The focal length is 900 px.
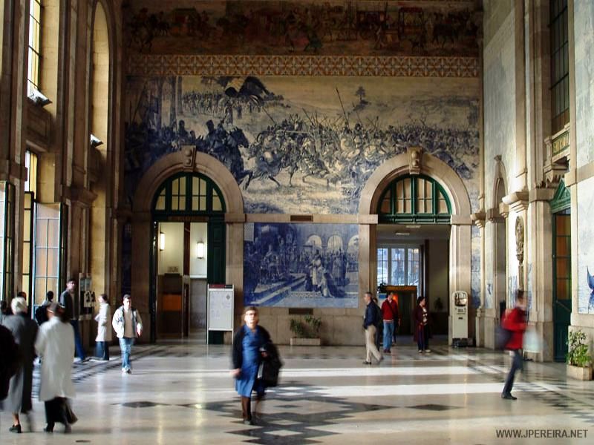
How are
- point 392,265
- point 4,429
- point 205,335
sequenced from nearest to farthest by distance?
point 4,429 < point 205,335 < point 392,265

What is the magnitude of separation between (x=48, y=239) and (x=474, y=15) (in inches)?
596

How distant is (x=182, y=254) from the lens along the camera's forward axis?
3734 cm

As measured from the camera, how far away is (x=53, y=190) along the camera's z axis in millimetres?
21312

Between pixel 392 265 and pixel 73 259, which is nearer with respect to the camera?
pixel 73 259

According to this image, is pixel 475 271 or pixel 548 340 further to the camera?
pixel 475 271

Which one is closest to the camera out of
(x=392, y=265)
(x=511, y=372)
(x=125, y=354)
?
(x=511, y=372)

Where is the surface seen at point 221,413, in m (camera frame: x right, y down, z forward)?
(-1.05, 2.66, 12.52)

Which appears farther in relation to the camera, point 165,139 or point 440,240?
point 440,240

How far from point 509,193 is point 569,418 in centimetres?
1329

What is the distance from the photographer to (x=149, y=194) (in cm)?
2823

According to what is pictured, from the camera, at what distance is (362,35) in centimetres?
2867

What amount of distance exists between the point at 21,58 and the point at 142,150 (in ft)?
33.1

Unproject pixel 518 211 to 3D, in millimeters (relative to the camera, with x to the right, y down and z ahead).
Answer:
(5777, -281, 23469)

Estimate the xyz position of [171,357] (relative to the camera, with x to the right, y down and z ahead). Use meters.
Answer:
(-3.12, 3.37, 22.42)

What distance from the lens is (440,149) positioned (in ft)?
93.3

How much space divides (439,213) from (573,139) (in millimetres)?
9416

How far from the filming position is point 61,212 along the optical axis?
2155cm

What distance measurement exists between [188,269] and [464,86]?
49.7 feet

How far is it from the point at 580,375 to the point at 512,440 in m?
7.66

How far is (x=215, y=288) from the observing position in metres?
27.5

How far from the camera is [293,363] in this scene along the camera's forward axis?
20656 millimetres

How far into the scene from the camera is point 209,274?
28141mm
